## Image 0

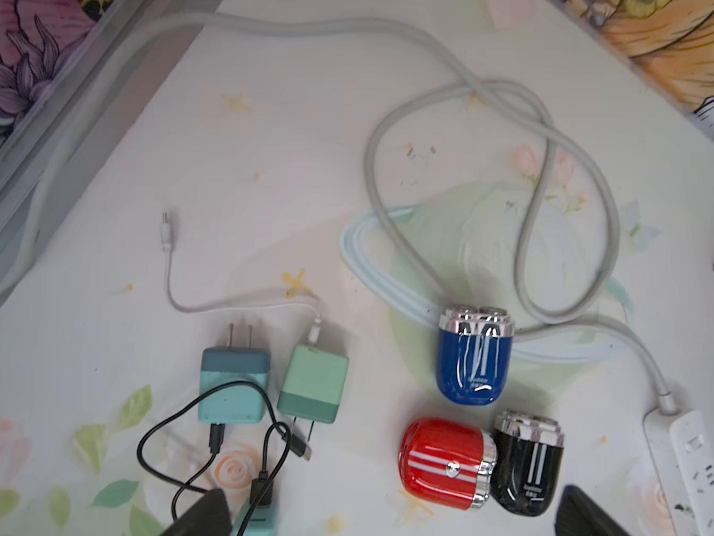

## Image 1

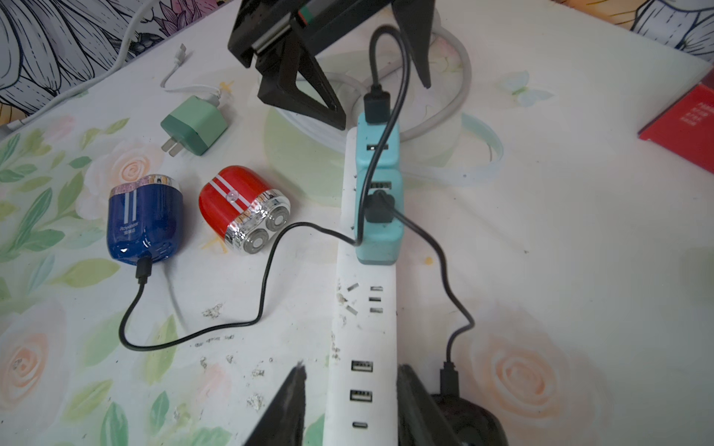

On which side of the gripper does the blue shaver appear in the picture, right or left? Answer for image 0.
right

